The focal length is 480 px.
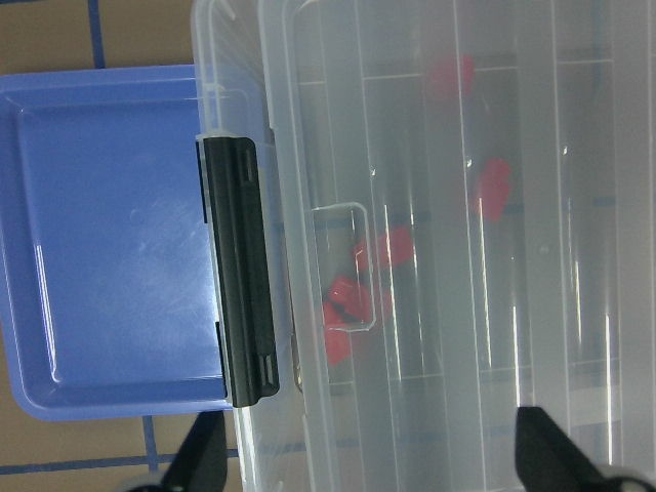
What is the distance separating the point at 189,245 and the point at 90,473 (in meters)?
0.265

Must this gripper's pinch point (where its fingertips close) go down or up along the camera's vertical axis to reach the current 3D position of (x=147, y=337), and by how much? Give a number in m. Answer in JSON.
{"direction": "down", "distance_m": 0.033}

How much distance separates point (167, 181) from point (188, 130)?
0.053 metres

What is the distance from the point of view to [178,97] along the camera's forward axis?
1.469 ft

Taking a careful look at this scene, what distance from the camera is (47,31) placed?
1.455 feet

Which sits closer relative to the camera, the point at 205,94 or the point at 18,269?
the point at 205,94

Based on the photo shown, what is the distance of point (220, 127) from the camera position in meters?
0.292

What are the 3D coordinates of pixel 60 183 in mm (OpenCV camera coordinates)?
(-261, -62, 459)

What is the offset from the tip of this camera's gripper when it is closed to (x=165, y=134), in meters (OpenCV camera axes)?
(-0.171, -0.166, 0.295)

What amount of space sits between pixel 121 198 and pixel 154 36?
0.512 ft

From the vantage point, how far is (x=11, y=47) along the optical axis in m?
0.444

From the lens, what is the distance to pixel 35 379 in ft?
1.515

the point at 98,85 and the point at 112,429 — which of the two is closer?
the point at 98,85

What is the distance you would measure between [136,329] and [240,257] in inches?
9.34

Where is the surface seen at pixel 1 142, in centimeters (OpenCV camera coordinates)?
(-30.1, -9.6, 43.3)

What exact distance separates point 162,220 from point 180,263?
4.6cm

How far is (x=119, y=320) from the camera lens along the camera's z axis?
0.477 meters

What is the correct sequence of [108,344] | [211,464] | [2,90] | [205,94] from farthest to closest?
[108,344] > [2,90] > [205,94] > [211,464]

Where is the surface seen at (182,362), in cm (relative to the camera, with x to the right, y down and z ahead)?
(-15.0, 11.6, 48.4)

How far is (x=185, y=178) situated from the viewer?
0.461 meters

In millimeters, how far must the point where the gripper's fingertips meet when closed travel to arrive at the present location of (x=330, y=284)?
310

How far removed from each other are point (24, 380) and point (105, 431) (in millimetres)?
95

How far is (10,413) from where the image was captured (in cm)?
48.5

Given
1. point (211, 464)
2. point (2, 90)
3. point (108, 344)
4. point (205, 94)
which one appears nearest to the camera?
point (211, 464)

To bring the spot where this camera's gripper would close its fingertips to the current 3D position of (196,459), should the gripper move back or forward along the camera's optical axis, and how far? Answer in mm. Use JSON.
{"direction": "back", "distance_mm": 44}

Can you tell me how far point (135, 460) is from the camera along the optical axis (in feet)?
1.626

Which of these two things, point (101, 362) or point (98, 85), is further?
point (101, 362)
